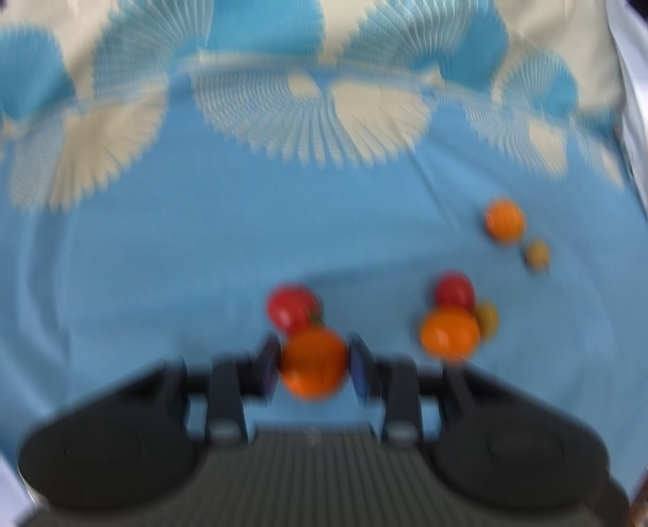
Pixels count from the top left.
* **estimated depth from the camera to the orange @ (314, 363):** 0.132 meters.
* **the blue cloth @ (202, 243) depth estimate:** 0.203 meters.
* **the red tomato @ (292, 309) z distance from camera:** 0.173 meters.
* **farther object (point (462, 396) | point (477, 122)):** Point (477, 122).
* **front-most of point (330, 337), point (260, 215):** Point (330, 337).
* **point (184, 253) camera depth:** 0.197 meters.
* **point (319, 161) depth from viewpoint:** 0.254 meters.
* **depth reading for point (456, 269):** 0.223 meters.
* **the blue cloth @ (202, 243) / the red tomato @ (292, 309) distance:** 0.085 meters.
